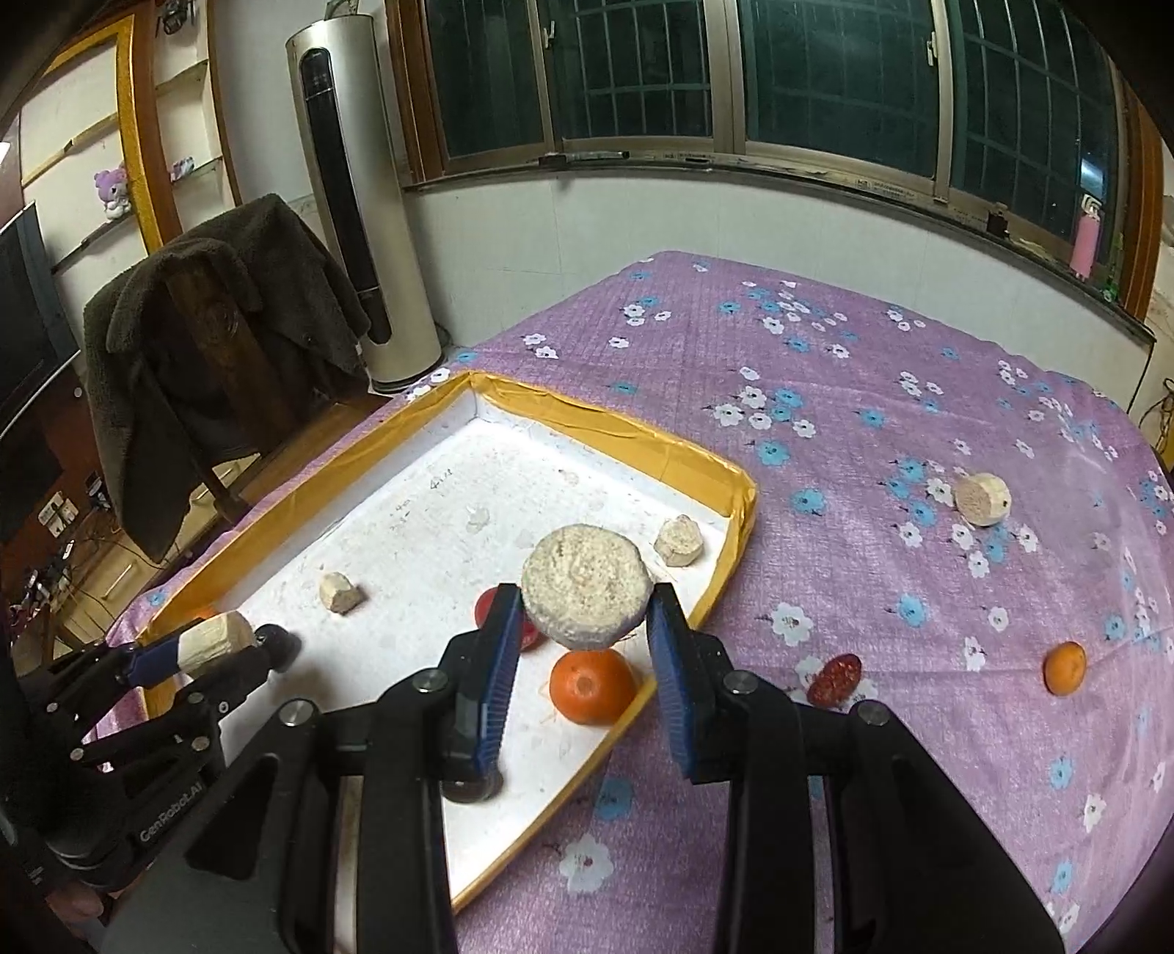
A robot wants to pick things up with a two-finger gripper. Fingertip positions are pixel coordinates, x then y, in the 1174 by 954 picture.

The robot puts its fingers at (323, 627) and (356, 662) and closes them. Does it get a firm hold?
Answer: No

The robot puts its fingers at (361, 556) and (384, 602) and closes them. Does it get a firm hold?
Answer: No

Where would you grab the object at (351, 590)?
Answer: [[298, 620], [392, 576]]

